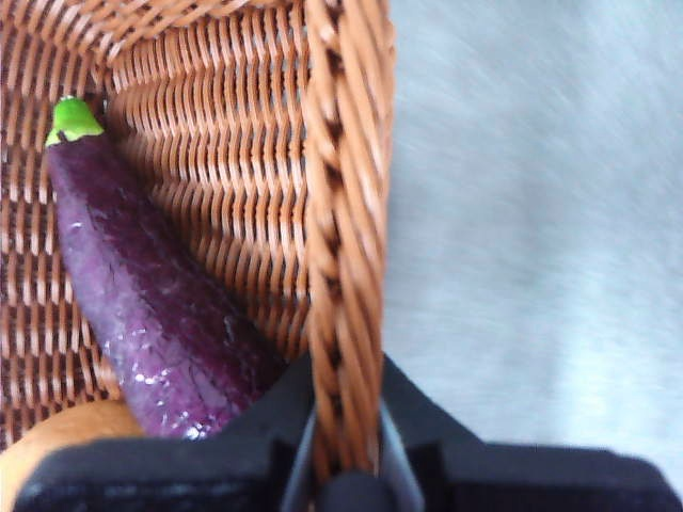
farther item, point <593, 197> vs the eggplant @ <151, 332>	Point <593, 197>.
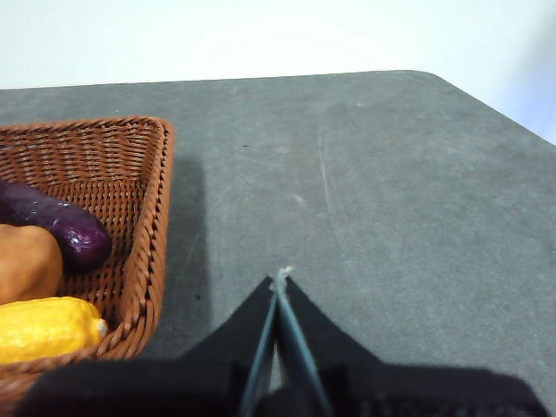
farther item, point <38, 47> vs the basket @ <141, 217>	Point <38, 47>.
